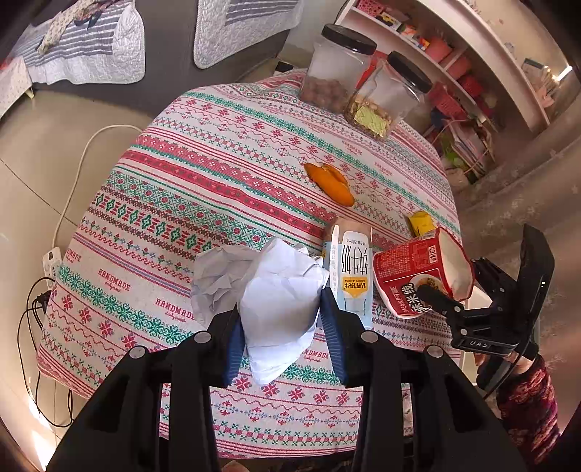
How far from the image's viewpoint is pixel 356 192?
0.30 m

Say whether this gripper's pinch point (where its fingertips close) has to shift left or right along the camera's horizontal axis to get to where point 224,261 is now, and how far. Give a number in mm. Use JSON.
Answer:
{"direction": "left", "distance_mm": 38}

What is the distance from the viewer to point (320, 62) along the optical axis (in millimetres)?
271

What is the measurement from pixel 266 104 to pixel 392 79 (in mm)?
216

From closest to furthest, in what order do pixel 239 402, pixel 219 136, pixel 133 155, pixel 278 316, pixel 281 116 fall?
1. pixel 278 316
2. pixel 239 402
3. pixel 133 155
4. pixel 219 136
5. pixel 281 116

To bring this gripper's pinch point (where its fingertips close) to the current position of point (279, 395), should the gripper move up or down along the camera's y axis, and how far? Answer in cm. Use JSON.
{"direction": "down", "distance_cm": 11.8}

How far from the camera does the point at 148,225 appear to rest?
0.19 meters

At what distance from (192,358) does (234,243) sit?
0.538 ft

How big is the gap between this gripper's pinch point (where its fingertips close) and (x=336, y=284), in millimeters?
97

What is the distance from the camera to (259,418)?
167 mm

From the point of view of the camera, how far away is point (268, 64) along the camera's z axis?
30.76 inches

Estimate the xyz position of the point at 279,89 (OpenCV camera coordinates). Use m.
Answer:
(-0.012, -0.282, 0.348)

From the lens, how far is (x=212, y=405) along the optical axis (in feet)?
0.52

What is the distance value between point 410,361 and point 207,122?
1.055 feet

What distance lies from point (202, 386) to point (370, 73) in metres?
0.44

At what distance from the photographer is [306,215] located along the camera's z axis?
26.2 centimetres

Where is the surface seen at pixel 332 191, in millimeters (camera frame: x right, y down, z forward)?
(58, -61, 275)

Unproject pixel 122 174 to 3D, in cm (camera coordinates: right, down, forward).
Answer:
(-18.8, -7.5, 19.8)

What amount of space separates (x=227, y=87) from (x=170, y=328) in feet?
1.25

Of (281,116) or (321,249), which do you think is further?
(281,116)

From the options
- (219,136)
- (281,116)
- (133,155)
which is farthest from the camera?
(281,116)

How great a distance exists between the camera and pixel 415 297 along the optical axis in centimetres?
20.2

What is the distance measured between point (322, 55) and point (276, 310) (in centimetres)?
36.3

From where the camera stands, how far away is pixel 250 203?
24.0 centimetres

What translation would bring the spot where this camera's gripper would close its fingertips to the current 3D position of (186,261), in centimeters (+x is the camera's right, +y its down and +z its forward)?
(-9.4, -1.5, 6.7)

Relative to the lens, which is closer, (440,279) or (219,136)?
(440,279)
